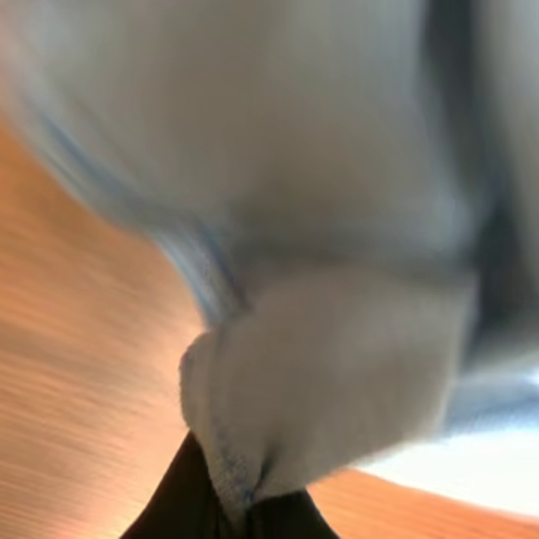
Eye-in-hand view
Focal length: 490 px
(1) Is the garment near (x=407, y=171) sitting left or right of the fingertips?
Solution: Right.
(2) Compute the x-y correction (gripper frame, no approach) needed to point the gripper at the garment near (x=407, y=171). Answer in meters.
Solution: Right: 0.043 meters / up: 0.042 meters.
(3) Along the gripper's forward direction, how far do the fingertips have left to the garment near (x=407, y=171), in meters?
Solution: 0.046 meters.
